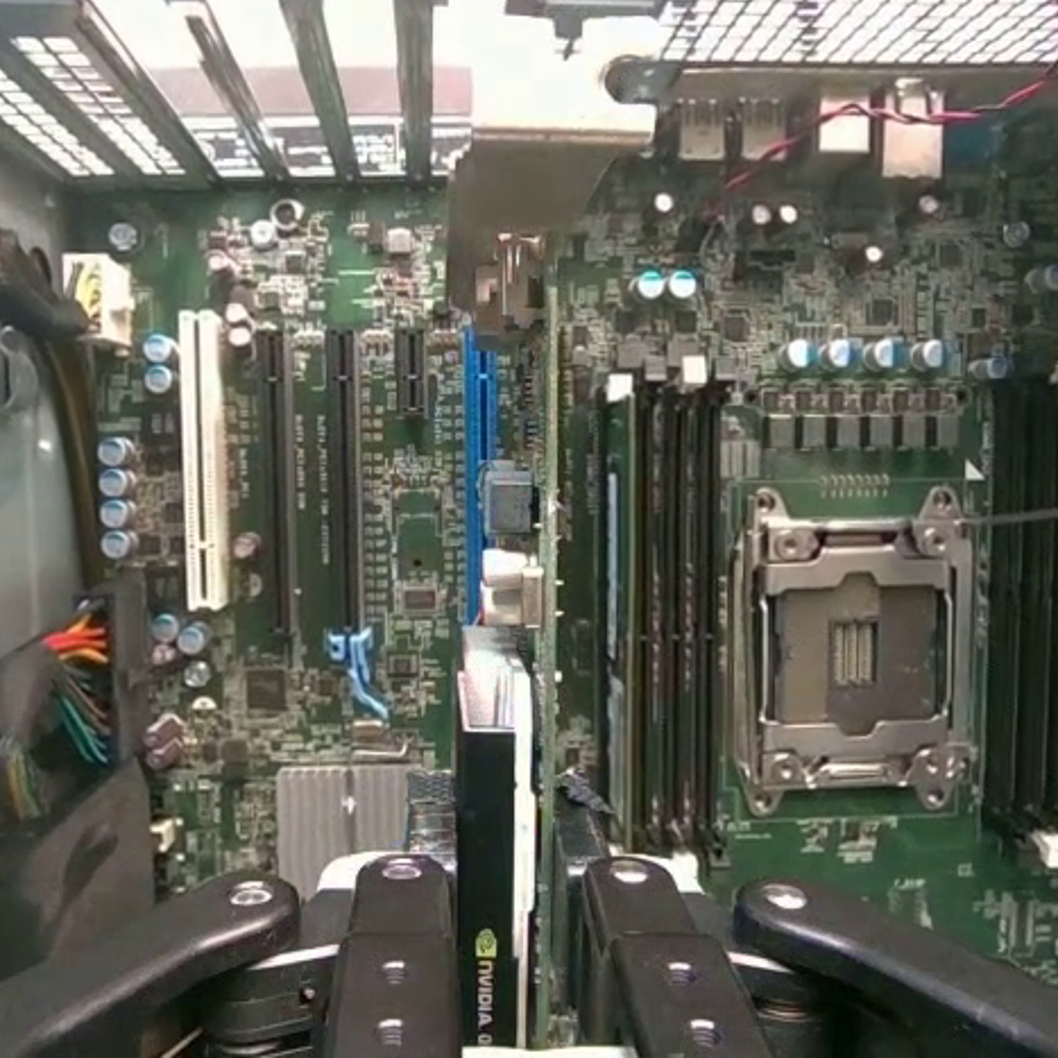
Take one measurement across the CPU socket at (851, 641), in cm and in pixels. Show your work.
True size ≈ 8.4 cm
Edges: (850, 521), (853, 788)
Size in the image = √((853 − 850)² + (788 − 521)²) = 267 px
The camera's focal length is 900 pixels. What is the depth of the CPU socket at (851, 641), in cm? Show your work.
Distance from the camera = focal length × true size / size in the image = 900 × 8.4 / 267 = 28.3 cm
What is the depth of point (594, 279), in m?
0.27
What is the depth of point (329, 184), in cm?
26.4
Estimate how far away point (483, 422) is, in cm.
26.6
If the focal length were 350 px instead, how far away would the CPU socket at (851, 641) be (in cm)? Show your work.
Distance from the camera = focal length × true size / size in the image = 350 × 8.4 / 267 = 11.0 cm
